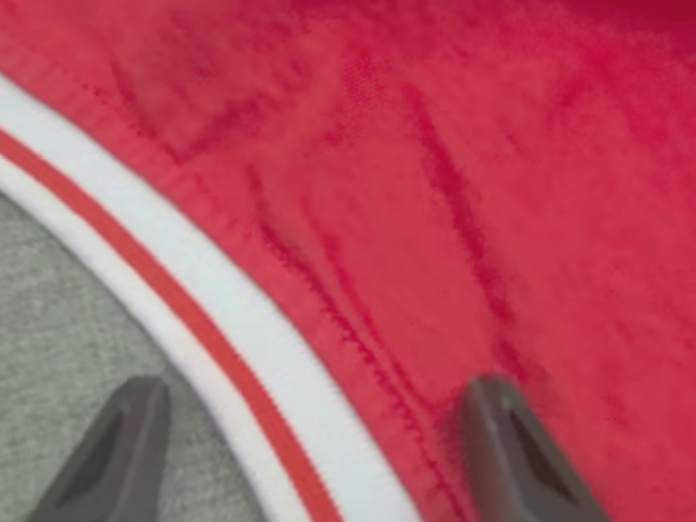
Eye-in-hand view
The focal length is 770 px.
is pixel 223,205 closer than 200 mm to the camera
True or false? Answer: true
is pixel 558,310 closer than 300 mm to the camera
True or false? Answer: true
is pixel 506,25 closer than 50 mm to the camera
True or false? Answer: false
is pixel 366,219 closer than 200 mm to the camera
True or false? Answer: true
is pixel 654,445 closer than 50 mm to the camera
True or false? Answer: false
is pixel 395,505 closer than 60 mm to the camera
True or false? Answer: false
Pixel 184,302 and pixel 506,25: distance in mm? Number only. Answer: 65
